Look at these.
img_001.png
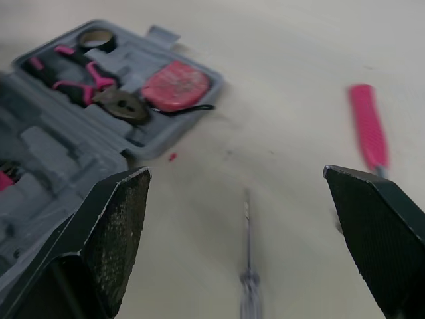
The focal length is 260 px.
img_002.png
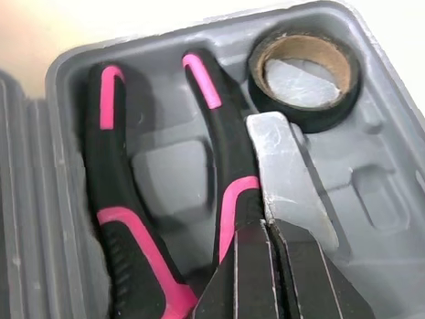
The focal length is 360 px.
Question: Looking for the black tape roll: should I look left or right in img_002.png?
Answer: right

